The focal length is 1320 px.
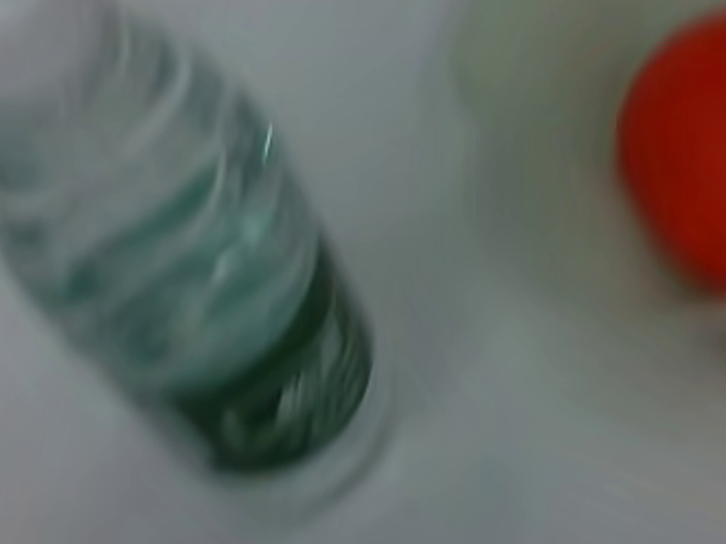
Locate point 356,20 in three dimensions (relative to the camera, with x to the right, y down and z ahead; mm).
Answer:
(-2, -81, 424)

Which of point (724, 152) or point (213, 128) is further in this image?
point (724, 152)

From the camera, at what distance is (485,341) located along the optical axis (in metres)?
0.358

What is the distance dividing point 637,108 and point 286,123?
0.411 feet

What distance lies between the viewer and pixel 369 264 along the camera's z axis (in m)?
0.378

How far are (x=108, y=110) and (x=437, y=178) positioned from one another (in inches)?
6.67

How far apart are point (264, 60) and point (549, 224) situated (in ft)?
0.480

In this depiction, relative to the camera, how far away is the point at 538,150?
0.327 m

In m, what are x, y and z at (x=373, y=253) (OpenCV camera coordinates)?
(0.003, -0.005, 0.380)

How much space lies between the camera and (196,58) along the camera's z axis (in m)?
0.253

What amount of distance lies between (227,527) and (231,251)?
4.50 inches

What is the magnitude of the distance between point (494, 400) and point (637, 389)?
37 millimetres

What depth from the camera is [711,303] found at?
1.113ft

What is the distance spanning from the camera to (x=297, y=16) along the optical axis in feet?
1.411

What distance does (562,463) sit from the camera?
1.102ft

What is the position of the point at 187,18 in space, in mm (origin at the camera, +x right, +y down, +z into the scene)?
(-58, -84, 441)

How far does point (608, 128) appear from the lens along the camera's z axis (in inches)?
13.71

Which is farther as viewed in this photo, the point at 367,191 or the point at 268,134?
the point at 367,191

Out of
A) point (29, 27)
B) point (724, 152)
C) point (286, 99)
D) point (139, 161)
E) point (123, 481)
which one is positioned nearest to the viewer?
point (29, 27)

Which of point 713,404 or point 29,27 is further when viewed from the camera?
point 713,404

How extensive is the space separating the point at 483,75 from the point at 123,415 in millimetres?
137

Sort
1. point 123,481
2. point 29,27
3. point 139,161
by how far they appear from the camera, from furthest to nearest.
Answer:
point 123,481 → point 139,161 → point 29,27

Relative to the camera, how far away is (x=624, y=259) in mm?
338
